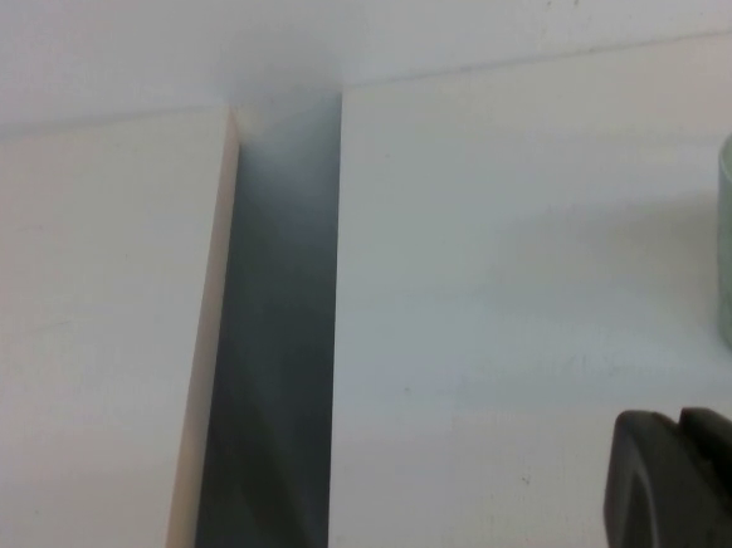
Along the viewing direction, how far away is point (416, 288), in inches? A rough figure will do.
16in.
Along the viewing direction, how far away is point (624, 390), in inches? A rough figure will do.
13in.
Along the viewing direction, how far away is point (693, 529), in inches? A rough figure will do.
3in.
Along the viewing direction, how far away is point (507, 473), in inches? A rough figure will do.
12in.
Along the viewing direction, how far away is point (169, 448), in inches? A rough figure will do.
14in.
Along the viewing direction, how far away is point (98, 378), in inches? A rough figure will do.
16in.
